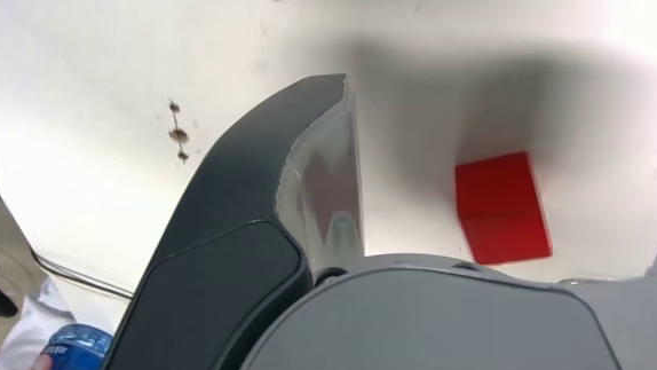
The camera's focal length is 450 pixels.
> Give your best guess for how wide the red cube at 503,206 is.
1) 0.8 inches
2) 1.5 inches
2)
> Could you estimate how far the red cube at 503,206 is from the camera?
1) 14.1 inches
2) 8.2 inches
2)
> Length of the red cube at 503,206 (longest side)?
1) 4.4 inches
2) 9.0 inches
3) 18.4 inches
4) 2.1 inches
4)
